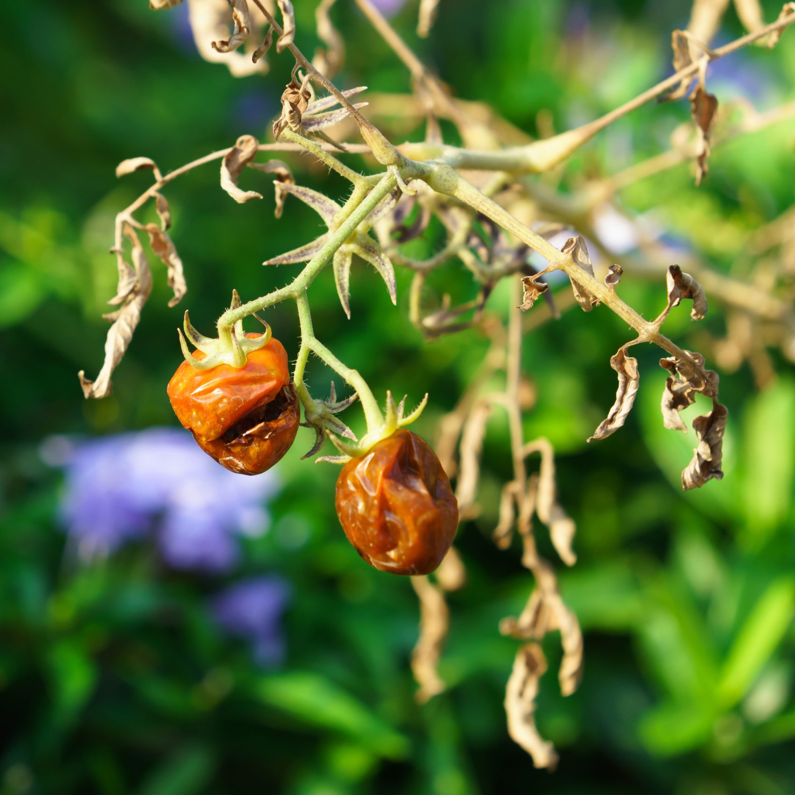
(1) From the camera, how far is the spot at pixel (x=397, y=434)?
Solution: 223 mm
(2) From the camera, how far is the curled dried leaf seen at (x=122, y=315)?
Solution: 224 mm
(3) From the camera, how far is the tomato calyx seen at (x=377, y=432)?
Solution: 224 mm
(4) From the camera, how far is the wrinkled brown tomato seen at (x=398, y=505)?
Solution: 220 mm
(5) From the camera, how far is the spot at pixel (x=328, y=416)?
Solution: 219 mm
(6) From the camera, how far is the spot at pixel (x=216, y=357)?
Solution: 221 mm
